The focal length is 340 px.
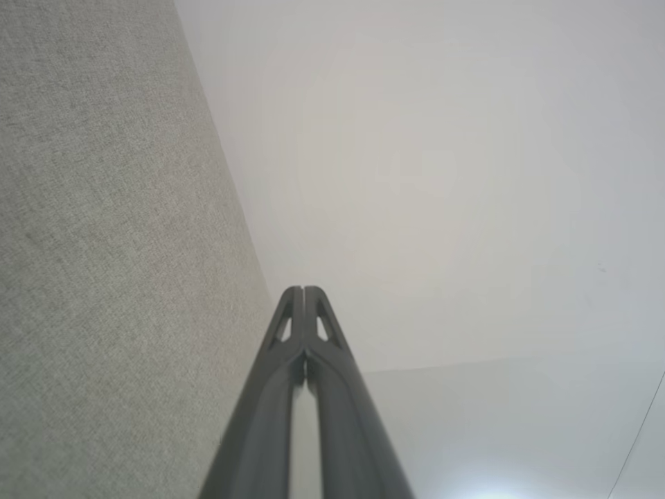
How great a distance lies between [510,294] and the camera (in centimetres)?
71.4

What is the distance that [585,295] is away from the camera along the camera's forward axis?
694mm

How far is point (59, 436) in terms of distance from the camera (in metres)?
0.144

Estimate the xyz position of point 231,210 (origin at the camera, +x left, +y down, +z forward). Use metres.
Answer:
(0.118, -0.046, 0.382)

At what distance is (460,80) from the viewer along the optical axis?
1.731ft

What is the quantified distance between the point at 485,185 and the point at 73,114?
602 mm

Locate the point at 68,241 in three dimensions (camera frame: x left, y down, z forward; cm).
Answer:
(13.4, -0.4, 16.0)

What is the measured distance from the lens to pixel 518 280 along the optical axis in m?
0.696

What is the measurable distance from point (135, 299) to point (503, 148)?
1.917 feet

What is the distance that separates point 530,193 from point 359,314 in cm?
41.7

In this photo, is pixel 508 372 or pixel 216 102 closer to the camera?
pixel 216 102

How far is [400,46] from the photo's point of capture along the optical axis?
51.0 centimetres

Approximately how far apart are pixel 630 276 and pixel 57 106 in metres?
0.880

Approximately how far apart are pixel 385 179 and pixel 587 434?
860 millimetres

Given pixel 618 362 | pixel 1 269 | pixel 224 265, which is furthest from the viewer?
pixel 618 362

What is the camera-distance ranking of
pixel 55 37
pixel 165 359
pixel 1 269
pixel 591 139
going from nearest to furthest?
pixel 1 269 → pixel 55 37 → pixel 165 359 → pixel 591 139

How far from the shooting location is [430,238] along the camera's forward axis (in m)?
0.673

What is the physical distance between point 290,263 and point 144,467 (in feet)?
1.786

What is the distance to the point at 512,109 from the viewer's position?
534mm

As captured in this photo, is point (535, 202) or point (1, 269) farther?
point (535, 202)

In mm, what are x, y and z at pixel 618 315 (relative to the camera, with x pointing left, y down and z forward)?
(-576, 133, 705)

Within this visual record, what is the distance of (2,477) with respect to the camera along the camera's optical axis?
0.393ft

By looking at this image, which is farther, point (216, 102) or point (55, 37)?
point (216, 102)
